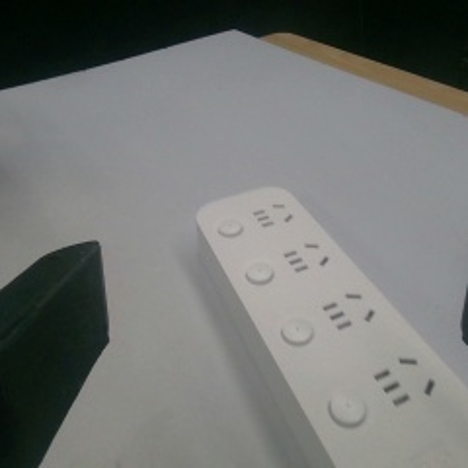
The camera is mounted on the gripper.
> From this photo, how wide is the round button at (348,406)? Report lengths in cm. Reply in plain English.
Looks like 1.4 cm.
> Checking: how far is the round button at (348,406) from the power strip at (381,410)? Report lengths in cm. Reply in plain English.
1.3 cm or so.
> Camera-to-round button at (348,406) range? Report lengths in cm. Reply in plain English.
About 16.8 cm.
